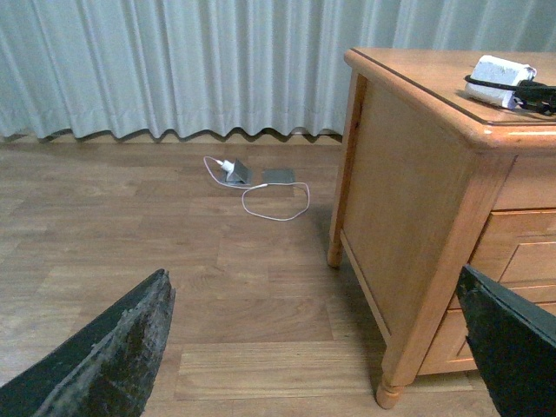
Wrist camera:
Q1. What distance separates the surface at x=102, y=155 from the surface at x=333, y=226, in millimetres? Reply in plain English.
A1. The distance separating the surface at x=102, y=155 and the surface at x=333, y=226 is roughly 1167 millimetres.

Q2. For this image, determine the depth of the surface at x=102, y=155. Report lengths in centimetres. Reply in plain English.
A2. Along the camera's viewing axis, the surface at x=102, y=155 is 153.2 centimetres out.

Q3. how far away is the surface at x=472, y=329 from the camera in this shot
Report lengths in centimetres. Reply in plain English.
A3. From where the picture was taken, the surface at x=472, y=329 is about 9.2 centimetres away.

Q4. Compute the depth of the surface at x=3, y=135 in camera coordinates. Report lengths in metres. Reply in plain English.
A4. The depth of the surface at x=3, y=135 is 1.573 metres.

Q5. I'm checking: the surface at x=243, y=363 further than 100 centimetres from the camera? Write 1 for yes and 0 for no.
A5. 0

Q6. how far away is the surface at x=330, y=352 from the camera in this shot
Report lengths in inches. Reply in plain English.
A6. The z-distance from the camera to the surface at x=330, y=352 is 28.2 inches.

